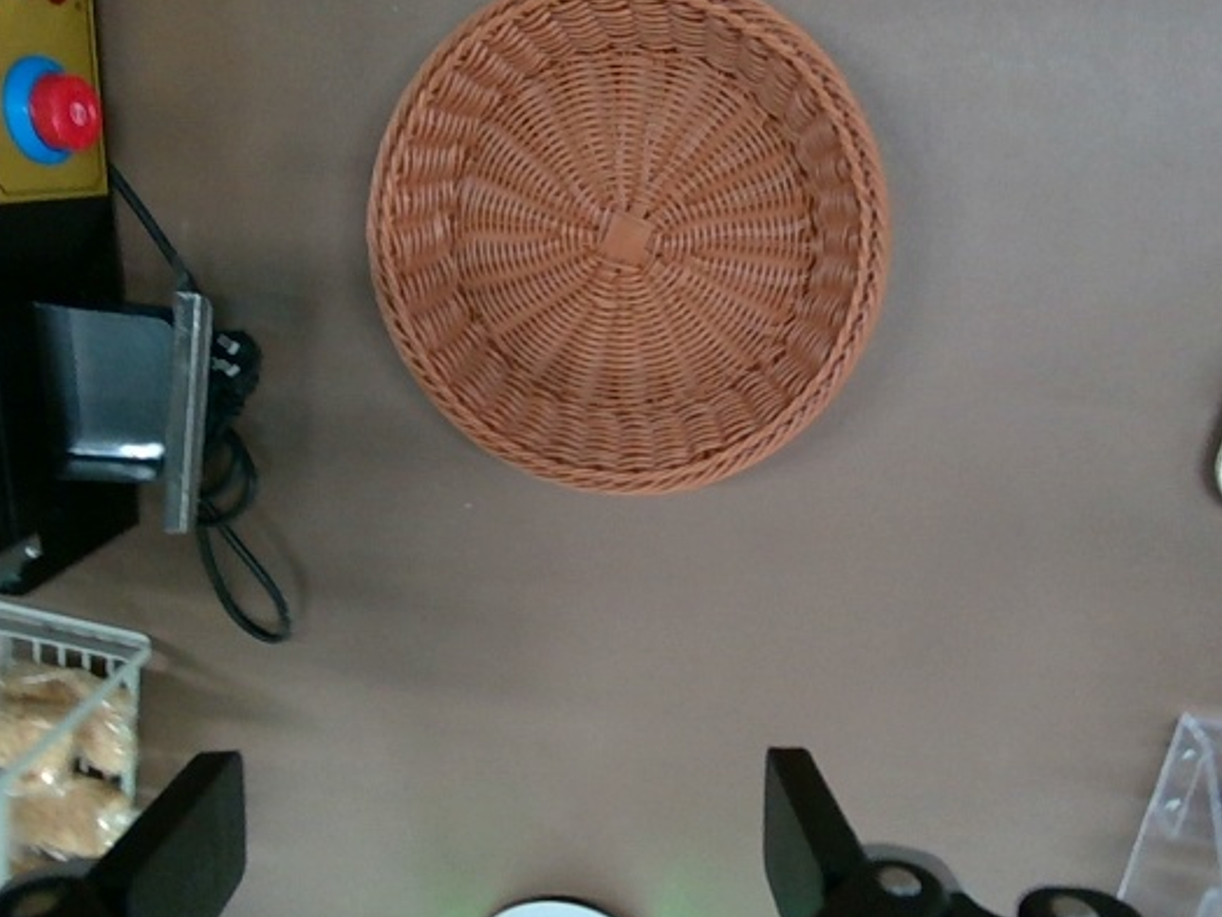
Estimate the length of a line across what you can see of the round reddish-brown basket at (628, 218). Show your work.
Actual span ≈ 29.0 cm
Edges: (367, 228), (887, 228)
Span in the image = 887 − 367 = 520 px
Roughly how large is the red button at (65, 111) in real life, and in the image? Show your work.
Actual span ≈ 4.0 cm
Edges: (65, 75), (65, 148)
Span in the image = 148 − 75 = 73 px
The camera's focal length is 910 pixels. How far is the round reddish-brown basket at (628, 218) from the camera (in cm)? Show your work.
Distance from the camera = focal length × actual span ÷ span in the image = 910 × 29.0 ÷ 520 = 50.8 cm
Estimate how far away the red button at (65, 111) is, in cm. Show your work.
Distance from the camera = focal length × actual span ÷ span in the image = 910 × 4.0 ÷ 73 = 49.9 cm
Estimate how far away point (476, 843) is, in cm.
69.5
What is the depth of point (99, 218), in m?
0.566
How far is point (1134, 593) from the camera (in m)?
0.585
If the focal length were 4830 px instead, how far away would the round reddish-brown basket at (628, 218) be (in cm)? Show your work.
Distance from the camera = focal length × actual span ÷ span in the image = 4830 × 29.0 ÷ 520 = 269.4 cm
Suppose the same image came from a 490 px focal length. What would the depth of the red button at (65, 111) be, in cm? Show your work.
Distance from the camera = focal length × actual span ÷ span in the image = 490 × 4.0 ÷ 73 = 26.8 cm
